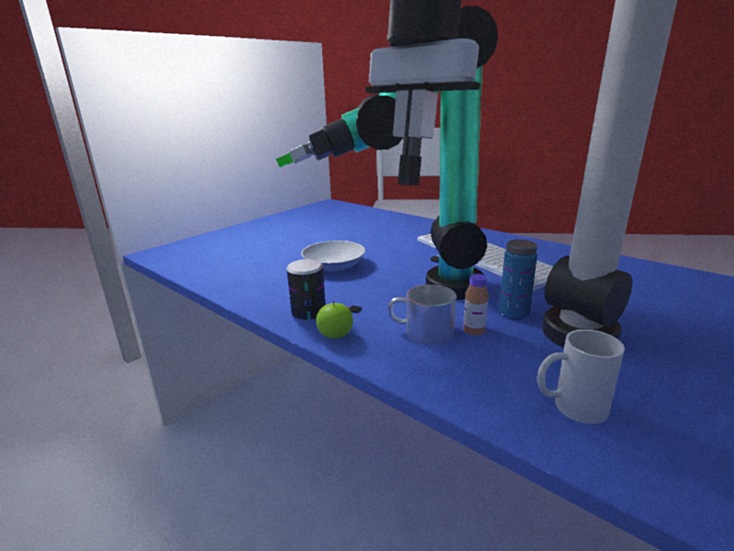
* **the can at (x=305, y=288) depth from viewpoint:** 35 in.
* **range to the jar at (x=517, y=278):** 34 in.
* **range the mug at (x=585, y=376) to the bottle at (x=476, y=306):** 10 in.
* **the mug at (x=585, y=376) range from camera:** 23 in.
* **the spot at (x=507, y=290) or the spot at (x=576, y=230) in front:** The spot at (x=576, y=230).
